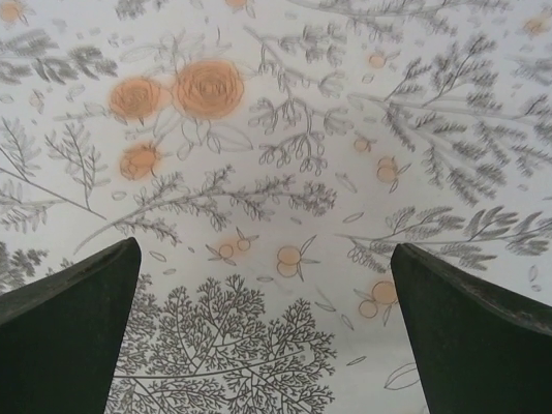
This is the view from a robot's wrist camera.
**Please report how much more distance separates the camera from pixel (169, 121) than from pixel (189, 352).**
1.4 inches.

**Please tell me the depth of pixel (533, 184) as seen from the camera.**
8.2 inches.

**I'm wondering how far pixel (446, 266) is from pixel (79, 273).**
4.0 inches.

